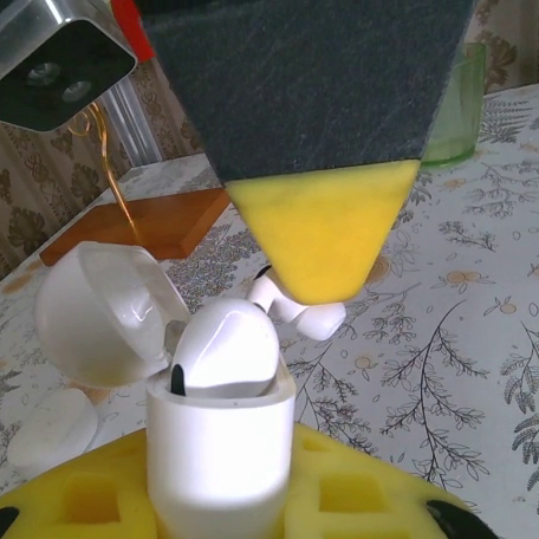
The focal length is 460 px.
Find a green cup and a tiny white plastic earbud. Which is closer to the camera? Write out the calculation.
Green cup: pixel (452, 142), depth ~ 41.5 cm
Tiny white plastic earbud: pixel (226, 357), depth ~ 6.4 cm
Depths: 6.4 < 41.5
Closer to the camera: tiny white plastic earbud
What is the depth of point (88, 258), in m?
0.063
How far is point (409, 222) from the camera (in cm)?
37.4
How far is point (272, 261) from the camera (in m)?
0.100
